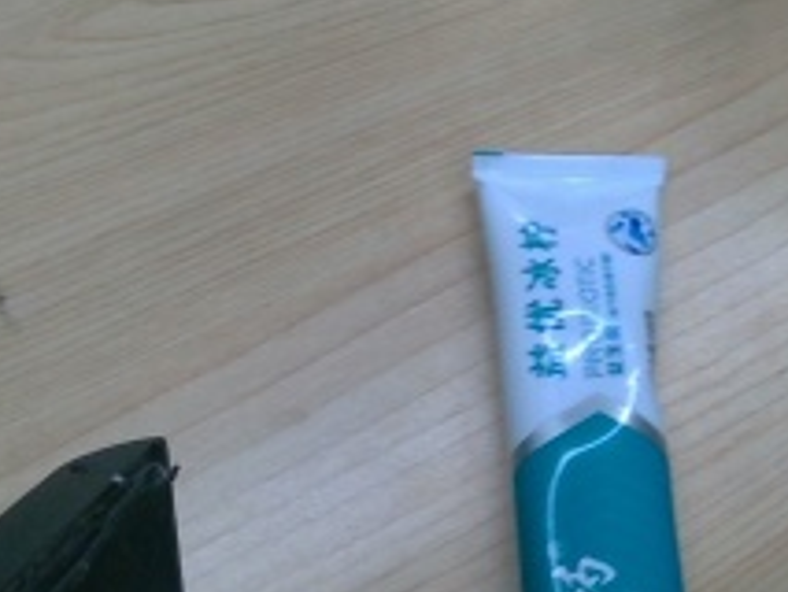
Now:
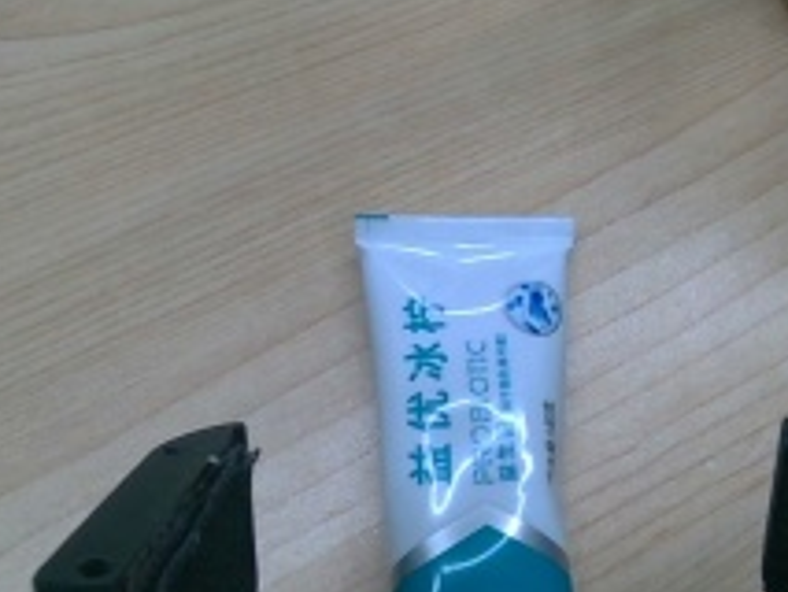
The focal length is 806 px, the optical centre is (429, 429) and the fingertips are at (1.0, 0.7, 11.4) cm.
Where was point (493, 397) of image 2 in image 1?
[602, 305]
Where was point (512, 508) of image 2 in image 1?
[621, 398]
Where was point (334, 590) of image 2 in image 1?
[455, 479]
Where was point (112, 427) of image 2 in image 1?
[254, 338]
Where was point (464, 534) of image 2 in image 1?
[579, 419]
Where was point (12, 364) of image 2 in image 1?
[163, 283]
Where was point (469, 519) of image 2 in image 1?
[584, 406]
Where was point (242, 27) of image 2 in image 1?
out of view
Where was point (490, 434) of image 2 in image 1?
[598, 336]
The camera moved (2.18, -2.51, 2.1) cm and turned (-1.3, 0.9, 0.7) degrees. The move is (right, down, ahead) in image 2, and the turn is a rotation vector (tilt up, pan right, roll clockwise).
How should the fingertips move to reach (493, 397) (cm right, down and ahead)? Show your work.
Same point in image 1: (602, 305)
Lens distortion: small
Without the rotation = (602, 305) rotated by (1.3, -0.9, -0.7) degrees = (588, 285)
Disparity in y = 285 − 397 = -112 px
Pixels from centre = 285 − 429 = -144 px
Depth = (focal length × move down − pixels from centre × move ahead) / disparity = (806 × (-2.51) − (-144) × 2.1) / (-112) = (-2023.06 − (-302.4)) / (-112) = -1720.66 / (-112) = 15.4 cm
Right of the camera = (x − centre x) × depth / focal length = (493 − 429) × 15.4 / 806 = 1.2 cm
Down from the camera = (y − centre y) × depth / focal length = (397 − 429) × 15.4 / 806 = -0.6 cm
Offset = (right, down, depth) − fingertips = (1.2, -0.6, 15.4) − (1.0, 0.7, 11.4) = (0.2, -1.3, 4.0) cm
Would closing now pinch that exact spot? no
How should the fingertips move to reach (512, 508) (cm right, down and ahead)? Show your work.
Same point in image 1: (621, 398)
Lens distortion: small
Without the rotation = (621, 398) rotated by (1.3, -0.9, -0.7) degrees = (607, 378)
Disparity in y = 378 − 508 = -130 px
Pixels from centre = 378 − 429 = -51 px
Depth = (focal length × move down − pixels from centre × move ahead) / disparity = (806 × (-2.51) − (-51) × 2.1) / (-130) = (-2023.06 − (-107.1)) / (-130) = -1915.96 / (-130) = 14.7 cm
Right of the camera = (x − centre x) × depth / focal length = (512 − 429) × 14.7 / 806 = 1.5 cm
Down from the camera = (y − centre y) × depth / focal length = (508 − 429) × 14.7 / 806 = 1.4 cm
Offset = (right, down, depth) − fingertips = (1.5, 1.4, 14.7) − (1.0, 0.7, 11.4) = (0.5, 0.7, 3.3) cm
Would closing now pinch that exact spot? no
